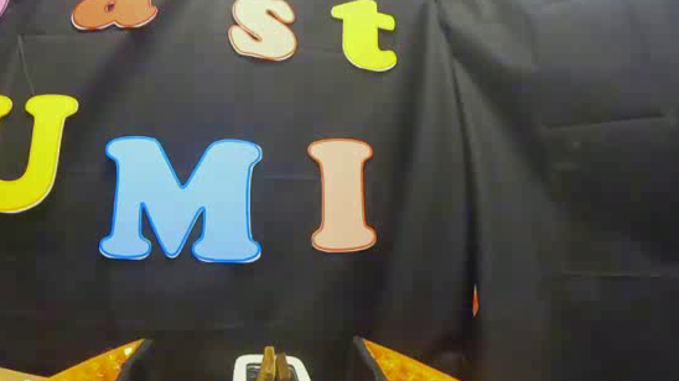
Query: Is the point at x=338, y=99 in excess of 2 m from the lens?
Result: No.
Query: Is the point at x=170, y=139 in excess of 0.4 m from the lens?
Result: Yes.
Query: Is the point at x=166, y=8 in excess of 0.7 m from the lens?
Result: Yes.
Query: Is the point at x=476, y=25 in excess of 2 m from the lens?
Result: No.
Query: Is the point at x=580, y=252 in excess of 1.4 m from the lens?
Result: No.
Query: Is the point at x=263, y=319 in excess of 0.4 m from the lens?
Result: Yes.
